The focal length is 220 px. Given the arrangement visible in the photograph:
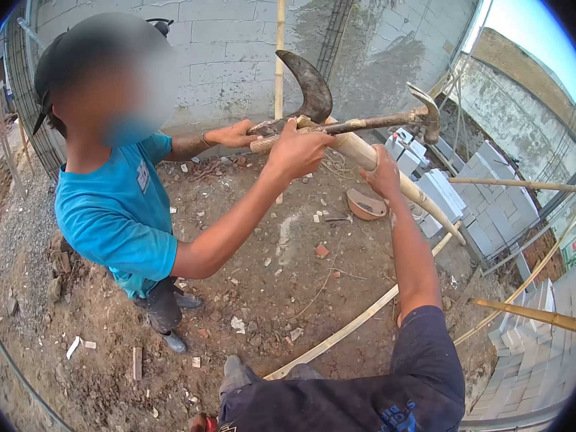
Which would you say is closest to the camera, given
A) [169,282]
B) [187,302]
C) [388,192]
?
[388,192]

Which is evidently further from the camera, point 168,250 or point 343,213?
point 343,213

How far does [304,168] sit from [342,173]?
210.8cm

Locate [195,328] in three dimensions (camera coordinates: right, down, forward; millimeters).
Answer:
(-594, 725, 1205)

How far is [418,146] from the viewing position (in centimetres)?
223.3

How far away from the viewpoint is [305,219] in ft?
6.04

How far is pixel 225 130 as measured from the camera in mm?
486

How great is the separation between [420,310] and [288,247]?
4.610 ft

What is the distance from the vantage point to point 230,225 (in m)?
0.34

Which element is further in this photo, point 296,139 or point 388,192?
point 388,192

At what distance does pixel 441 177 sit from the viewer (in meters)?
2.11

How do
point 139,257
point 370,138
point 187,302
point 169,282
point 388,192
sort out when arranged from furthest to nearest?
point 370,138 → point 187,302 → point 169,282 → point 388,192 → point 139,257

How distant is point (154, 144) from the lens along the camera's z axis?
51.0 centimetres

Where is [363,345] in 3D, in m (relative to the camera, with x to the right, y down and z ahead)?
(0.549, 0.921, 1.325)

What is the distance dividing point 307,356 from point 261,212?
48.25 inches

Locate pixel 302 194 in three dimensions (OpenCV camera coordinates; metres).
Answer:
(0.128, -0.192, 1.990)

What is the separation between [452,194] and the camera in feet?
6.58

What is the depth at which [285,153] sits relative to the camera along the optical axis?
0.33 metres

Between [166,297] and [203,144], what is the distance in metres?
0.56

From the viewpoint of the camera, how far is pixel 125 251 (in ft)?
0.95

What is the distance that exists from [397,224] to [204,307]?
127.0 cm

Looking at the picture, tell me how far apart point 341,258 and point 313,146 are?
4.857 ft

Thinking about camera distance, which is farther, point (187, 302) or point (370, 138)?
point (370, 138)
